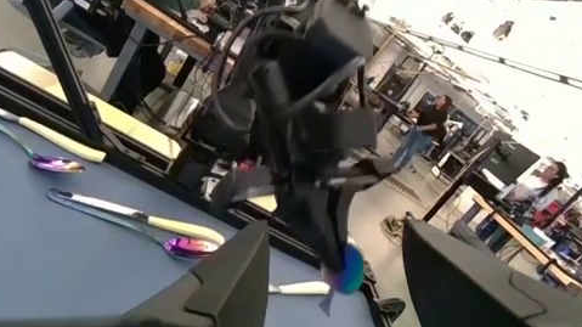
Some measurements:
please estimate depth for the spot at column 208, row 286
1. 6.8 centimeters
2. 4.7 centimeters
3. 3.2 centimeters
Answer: 1
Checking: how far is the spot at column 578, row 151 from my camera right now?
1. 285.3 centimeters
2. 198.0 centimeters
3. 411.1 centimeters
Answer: 3
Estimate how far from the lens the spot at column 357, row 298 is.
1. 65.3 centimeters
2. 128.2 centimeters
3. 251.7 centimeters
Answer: 1
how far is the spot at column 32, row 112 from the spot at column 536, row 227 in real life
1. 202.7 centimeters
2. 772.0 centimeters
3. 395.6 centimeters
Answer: 3
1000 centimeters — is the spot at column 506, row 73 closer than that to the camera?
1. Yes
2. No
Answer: 1
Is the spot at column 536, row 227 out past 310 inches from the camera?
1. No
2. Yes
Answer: 1
